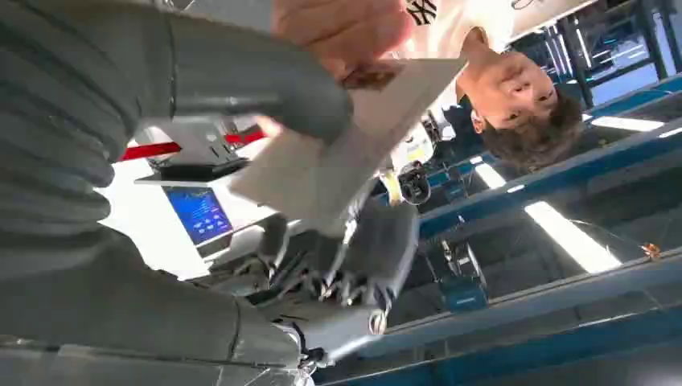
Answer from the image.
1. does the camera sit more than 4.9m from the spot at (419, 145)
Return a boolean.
false
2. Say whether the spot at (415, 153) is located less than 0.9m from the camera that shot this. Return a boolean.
false
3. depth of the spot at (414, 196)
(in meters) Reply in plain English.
Maybe 2.30m.
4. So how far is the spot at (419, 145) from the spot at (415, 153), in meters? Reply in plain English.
0.05m
